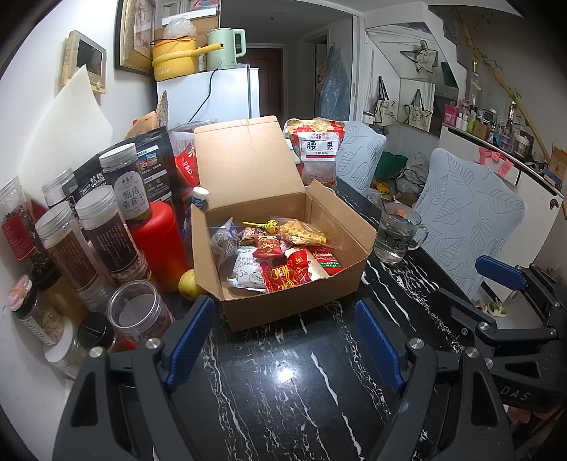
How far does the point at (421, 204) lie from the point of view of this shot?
0.729 metres

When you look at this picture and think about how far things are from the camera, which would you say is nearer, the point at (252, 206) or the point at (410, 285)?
The point at (410, 285)

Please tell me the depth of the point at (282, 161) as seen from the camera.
0.502 metres

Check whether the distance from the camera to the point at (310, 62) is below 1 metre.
Nope

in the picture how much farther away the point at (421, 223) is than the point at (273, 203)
0.239 metres

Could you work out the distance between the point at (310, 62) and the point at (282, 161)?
3.149 metres

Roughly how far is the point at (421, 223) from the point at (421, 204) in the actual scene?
0.079 metres

